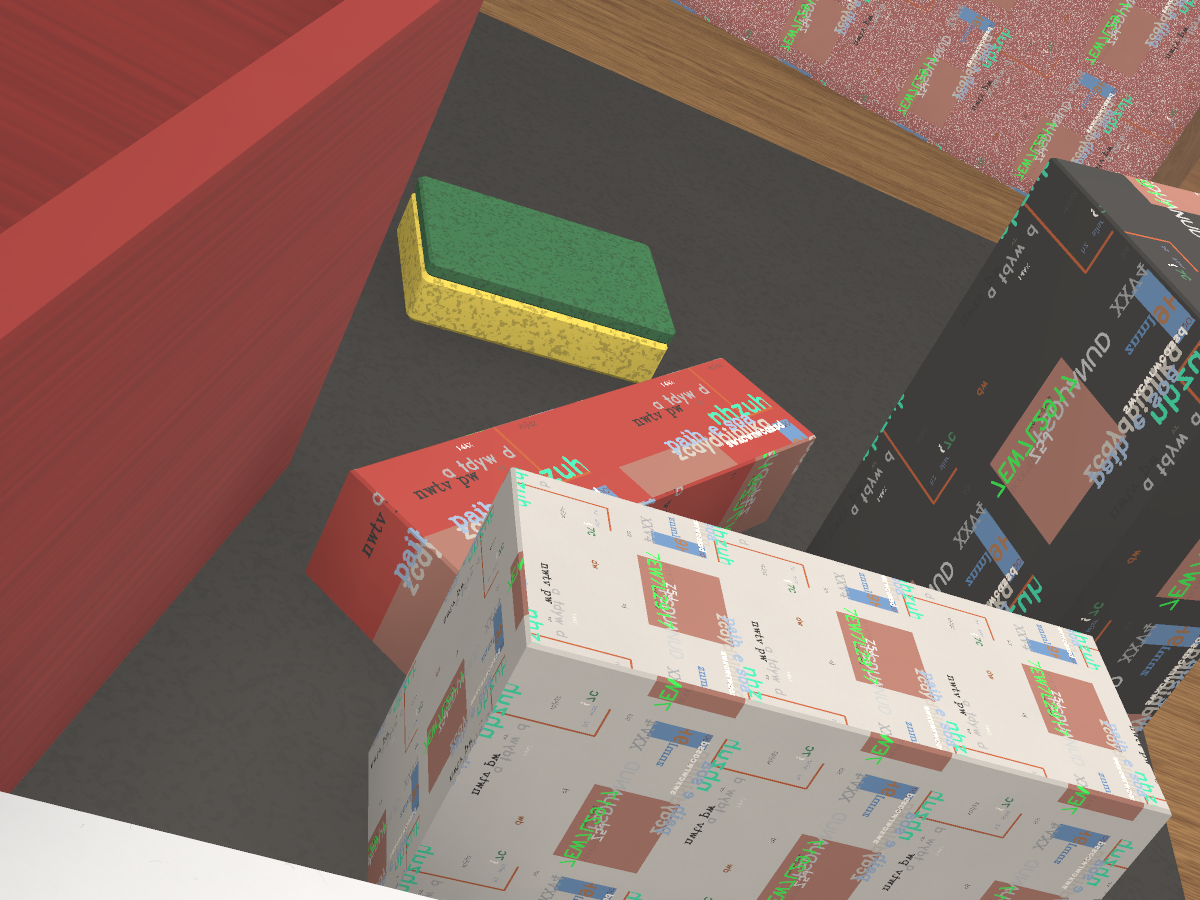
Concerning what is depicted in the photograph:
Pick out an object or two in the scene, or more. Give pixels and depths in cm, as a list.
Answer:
- sponge [532,282]: 65.7 cm

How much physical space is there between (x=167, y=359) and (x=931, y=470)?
263 mm

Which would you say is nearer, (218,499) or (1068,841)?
(1068,841)

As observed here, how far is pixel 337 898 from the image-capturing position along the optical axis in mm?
369

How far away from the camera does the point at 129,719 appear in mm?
456

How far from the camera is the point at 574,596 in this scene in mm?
401

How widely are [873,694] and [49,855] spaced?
17.7cm

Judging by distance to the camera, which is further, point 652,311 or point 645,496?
point 652,311

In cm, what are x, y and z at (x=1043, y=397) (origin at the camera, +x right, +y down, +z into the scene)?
(12.1, -1.4, 51.6)

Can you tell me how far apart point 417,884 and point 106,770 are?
80 millimetres

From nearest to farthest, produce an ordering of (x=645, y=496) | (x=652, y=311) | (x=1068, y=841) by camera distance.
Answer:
(x=1068, y=841), (x=645, y=496), (x=652, y=311)

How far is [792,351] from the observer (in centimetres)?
75.7

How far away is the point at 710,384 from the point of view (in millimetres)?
623

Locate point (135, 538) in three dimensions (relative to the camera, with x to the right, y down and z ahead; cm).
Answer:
(-10.1, 1.9, 41.3)

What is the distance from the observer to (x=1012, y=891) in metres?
0.44

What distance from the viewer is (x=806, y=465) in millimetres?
689

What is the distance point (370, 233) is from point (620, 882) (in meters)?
0.18

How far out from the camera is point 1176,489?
48.1 cm
